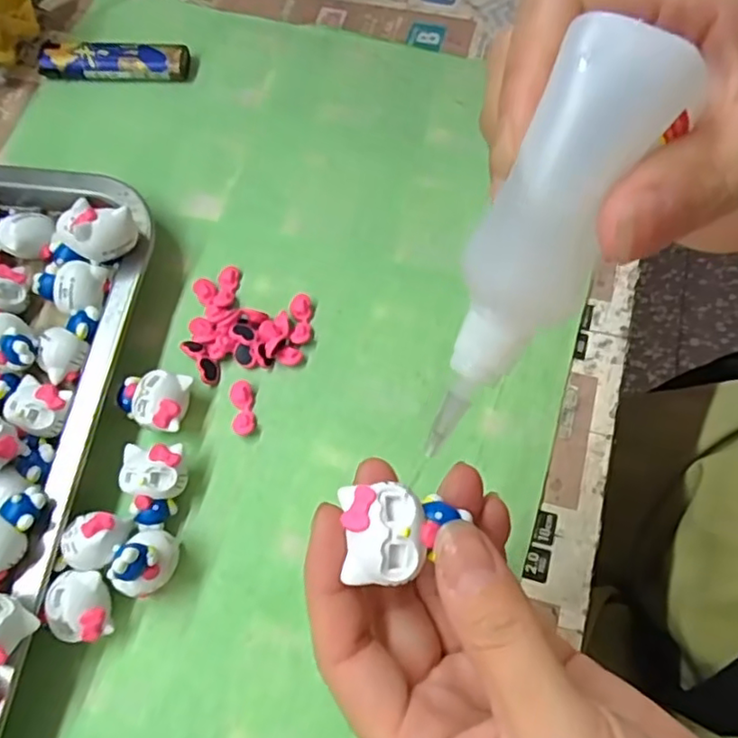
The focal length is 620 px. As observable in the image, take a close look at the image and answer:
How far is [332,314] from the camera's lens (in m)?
0.286

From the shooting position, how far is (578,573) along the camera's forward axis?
0.242 metres

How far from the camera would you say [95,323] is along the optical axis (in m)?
0.271

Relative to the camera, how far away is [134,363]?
0.916 feet

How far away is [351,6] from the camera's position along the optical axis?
0.352 m

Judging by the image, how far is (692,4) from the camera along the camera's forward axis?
134 mm

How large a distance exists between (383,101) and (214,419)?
188 mm

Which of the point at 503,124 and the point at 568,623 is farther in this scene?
the point at 568,623

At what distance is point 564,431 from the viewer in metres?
0.261

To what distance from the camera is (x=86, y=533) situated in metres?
0.231

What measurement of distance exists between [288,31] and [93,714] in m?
0.341

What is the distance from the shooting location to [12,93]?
13.40 inches

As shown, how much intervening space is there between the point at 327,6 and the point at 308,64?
0.142ft

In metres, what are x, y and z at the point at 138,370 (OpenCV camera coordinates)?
(-0.103, 0.001, 0.278)

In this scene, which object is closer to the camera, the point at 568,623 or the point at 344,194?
the point at 568,623

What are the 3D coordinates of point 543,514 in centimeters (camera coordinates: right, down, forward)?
(7.0, 5.9, 25.1)

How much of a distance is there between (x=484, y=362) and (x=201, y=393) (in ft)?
0.545

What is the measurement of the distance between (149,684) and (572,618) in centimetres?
16.3

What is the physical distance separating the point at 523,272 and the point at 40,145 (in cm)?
29.6

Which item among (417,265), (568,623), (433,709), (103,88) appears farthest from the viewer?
(103,88)

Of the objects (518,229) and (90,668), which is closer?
(518,229)

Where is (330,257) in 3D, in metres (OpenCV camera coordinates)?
(-0.018, -0.053, 0.297)

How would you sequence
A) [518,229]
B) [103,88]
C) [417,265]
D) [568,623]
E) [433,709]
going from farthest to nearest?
[103,88] > [417,265] > [568,623] > [433,709] > [518,229]
